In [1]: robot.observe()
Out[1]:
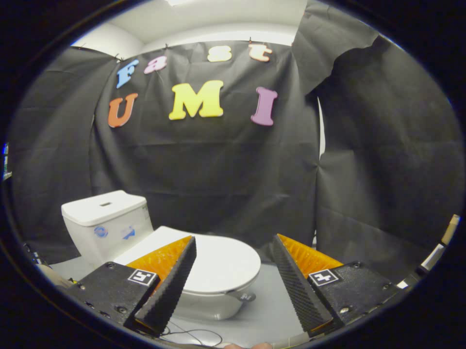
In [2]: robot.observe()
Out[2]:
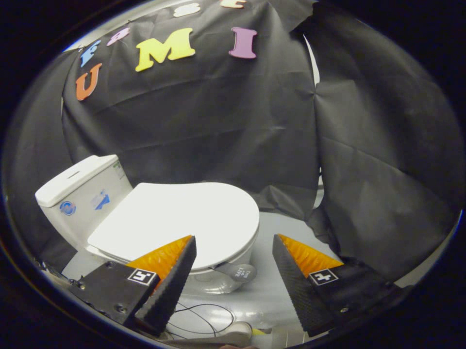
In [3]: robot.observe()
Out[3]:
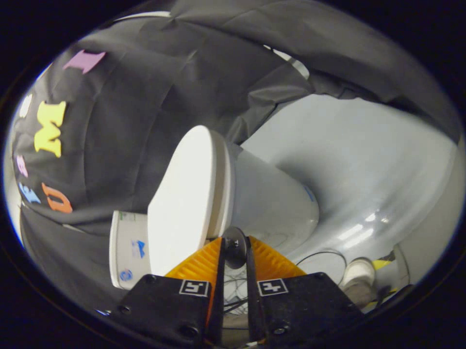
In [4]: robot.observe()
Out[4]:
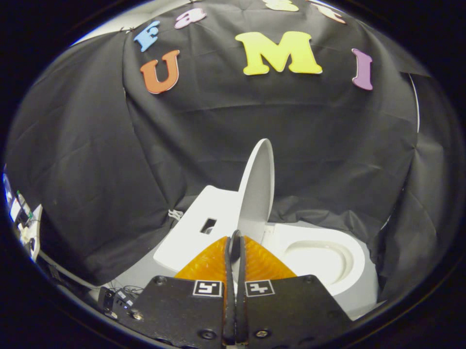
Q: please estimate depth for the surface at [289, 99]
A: The depth is 66.8 centimeters.
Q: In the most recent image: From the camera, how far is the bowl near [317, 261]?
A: The depth is 39.3 centimeters.
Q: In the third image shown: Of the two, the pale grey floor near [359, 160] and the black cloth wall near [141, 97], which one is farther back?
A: The black cloth wall, it's more distant.
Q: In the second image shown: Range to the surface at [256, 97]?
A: Close to 78.3 centimeters.
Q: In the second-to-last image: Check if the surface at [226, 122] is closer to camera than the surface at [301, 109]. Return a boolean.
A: False
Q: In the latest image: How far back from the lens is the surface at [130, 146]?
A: Looks like 93.0 centimeters.
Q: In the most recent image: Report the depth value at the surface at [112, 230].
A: Its depth is about 86.5 centimeters.
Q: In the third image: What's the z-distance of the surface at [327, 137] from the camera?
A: 52.4 centimeters or so.
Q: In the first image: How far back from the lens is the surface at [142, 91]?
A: 95.7 centimeters.
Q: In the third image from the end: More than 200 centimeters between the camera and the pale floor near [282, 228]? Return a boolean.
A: False
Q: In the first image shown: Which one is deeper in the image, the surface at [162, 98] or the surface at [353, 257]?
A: Looks like the surface at [162, 98].
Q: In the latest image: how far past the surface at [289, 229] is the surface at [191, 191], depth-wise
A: Roughly 87.9 centimeters farther from the camera.
